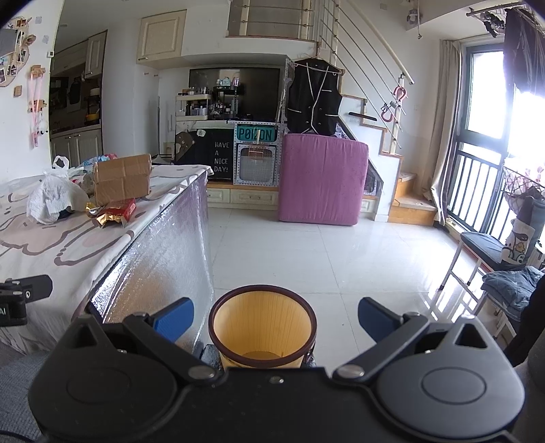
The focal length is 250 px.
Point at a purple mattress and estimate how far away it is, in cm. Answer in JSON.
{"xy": [322, 171], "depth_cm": 201.9}
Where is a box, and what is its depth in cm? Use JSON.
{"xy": [120, 179], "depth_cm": 42.3}
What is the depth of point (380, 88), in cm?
185.5
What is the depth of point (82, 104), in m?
2.086
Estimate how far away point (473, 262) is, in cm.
181.8
